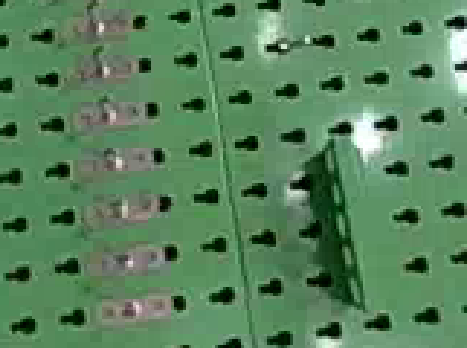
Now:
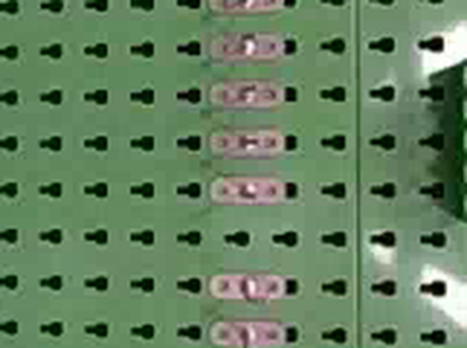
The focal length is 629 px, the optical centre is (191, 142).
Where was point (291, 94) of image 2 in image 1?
[165, 203]
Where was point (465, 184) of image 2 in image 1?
[346, 268]
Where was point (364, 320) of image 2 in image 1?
out of view
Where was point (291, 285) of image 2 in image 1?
out of view
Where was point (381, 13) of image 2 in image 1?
[242, 112]
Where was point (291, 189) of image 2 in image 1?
[179, 302]
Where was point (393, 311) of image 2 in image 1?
out of view
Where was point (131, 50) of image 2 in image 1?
out of view
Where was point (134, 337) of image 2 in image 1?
out of view
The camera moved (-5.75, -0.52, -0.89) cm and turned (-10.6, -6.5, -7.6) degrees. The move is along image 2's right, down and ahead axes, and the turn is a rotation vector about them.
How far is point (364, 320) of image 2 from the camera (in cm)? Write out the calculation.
Match in image 1: out of view, so can't triangulate
Depth by eye ≈ 64.5 cm
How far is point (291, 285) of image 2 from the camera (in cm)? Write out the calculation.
Match in image 1: out of view, so can't triangulate
Depth by eye ≈ 68.7 cm
